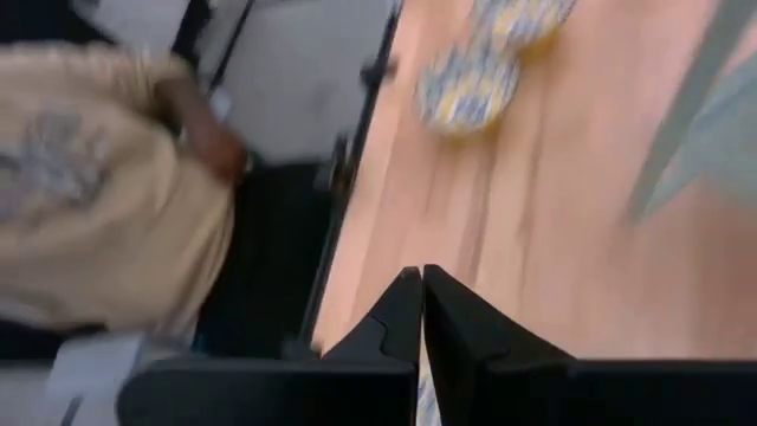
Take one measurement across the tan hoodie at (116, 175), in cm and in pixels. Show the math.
True size ≈ 55.6 cm
Edges: (116, 51), (116, 329)
Size in pixels = 329 - 51 = 278 px
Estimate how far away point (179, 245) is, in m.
0.729
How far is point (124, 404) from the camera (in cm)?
3.6
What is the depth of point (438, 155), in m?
0.489
